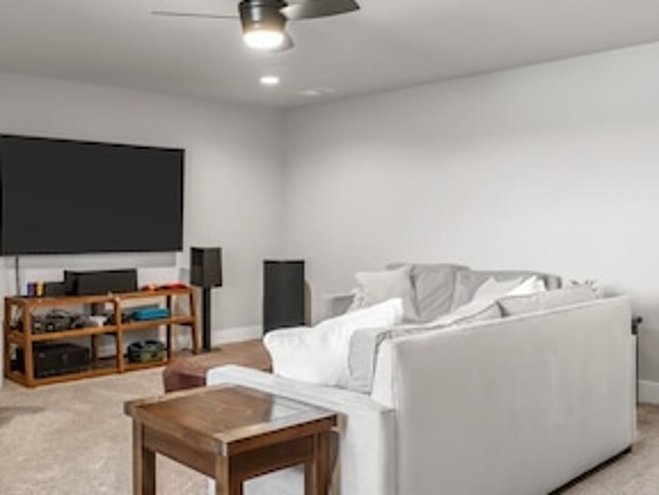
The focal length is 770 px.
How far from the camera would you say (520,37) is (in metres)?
4.97

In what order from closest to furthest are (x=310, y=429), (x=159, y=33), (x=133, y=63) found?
1. (x=310, y=429)
2. (x=159, y=33)
3. (x=133, y=63)

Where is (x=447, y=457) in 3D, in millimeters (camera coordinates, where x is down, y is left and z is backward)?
(719, -400, -2722)

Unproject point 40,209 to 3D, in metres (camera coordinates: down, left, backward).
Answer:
(-0.31, 2.32, -5.98)

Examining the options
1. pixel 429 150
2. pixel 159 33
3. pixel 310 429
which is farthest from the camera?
pixel 429 150

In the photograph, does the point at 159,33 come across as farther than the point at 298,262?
No

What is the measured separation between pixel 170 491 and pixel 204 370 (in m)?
0.72

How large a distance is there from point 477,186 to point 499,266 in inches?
26.1

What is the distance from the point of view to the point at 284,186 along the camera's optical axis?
780cm

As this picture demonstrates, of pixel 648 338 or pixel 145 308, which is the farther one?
pixel 145 308

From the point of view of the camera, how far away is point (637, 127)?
5.27 meters

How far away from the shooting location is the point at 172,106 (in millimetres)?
6861

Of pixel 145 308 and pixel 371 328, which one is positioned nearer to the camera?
pixel 371 328

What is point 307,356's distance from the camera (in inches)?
109

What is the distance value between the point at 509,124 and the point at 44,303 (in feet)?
12.4

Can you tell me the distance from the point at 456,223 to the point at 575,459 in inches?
118

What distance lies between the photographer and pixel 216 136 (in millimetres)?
7206

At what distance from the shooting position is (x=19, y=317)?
5.71 meters

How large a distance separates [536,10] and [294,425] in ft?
9.84

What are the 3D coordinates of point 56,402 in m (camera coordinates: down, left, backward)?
(1.02, 1.82, -5.01)

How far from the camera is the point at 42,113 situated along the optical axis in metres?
6.01

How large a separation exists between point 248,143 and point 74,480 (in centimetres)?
449

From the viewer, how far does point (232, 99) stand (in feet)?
23.5
